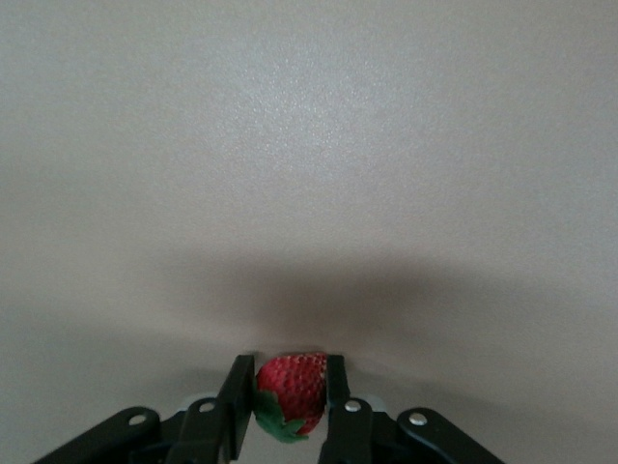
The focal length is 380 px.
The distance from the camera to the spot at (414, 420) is 10.8 centimeters.
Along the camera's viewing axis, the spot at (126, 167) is 15.7 centimeters out.
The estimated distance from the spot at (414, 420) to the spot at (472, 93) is 11.9 centimeters.
